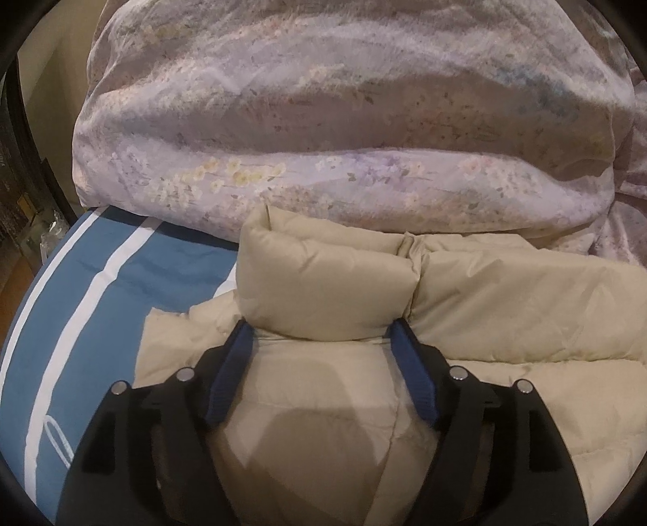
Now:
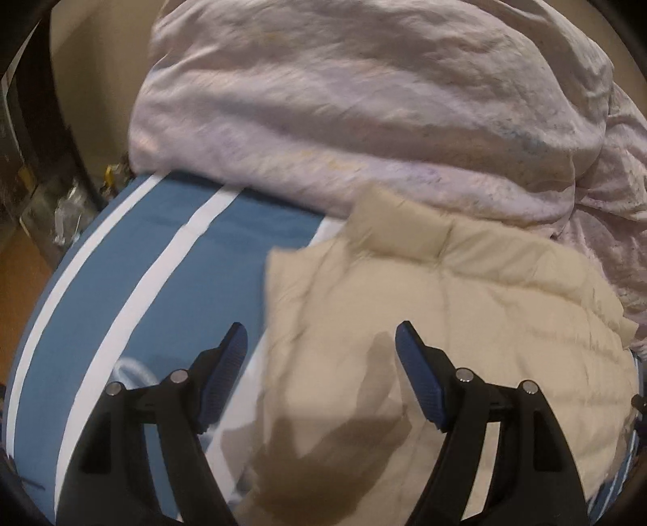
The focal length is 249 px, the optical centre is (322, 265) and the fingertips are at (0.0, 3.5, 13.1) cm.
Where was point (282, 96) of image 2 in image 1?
[171, 97]
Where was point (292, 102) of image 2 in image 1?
[181, 102]
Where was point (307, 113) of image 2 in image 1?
[198, 110]
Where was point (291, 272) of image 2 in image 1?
[165, 347]
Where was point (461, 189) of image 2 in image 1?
[446, 184]
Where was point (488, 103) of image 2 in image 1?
[467, 33]
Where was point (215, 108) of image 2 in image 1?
[119, 130]
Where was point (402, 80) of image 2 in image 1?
[319, 28]
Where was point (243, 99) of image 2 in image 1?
[138, 113]
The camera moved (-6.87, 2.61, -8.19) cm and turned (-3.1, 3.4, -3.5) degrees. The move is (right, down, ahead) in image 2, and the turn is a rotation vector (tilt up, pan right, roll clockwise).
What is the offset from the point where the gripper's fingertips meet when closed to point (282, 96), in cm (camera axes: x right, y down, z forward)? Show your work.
In image 1: (171, 97)
Lens distortion: too large to triangulate
Estimated depth ≈ 19.1 cm
Right of the camera ≈ -3.7 cm
Down from the camera ≈ -15.7 cm
Offset = (right, down, depth) - fingertips = (-3.7, -15.7, 19.1) - (0.0, 3.5, 13.1) = (-3.7, -19.2, 6.0) cm
Between the fingers? no
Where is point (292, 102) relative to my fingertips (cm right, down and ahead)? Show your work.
In image 1: (181, 102)
Lens distortion: too large to triangulate
Estimated depth ≈ 19.3 cm
Right of the camera ≈ -2.7 cm
Down from the camera ≈ -15.0 cm
Offset = (right, down, depth) - fingertips = (-2.7, -15.0, 19.3) - (0.0, 3.5, 13.1) = (-2.7, -18.5, 6.2) cm
Between the fingers? no
